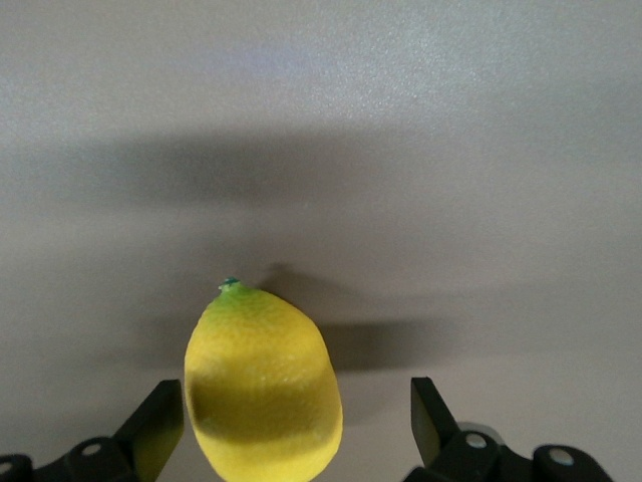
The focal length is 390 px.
1. Along the viewing direction, how far away is the spot at [253, 291]?
16.4 centimeters
2. How far is the spot at [468, 222] from where the picture was taken?
17.1 centimeters
3. What's the distance between the spot at [468, 222] and the spot at [253, 291]?
9.9 centimeters
4. What's the distance to the spot at [15, 353] from the camera position?
19.6 centimeters
5. Please report the distance between the lens and the spot at [511, 317].
18.4 centimeters
6. How long would a straight line from the spot at [511, 317] to the spot at [154, 81] be?
19.0 centimeters
7. Tell me how far into the scene the spot at [154, 81] sits, measured from the camera.
15.7 centimeters
8. does the spot at [66, 128] exceed 30 centimeters in distance from the camera
Answer yes or no.
no
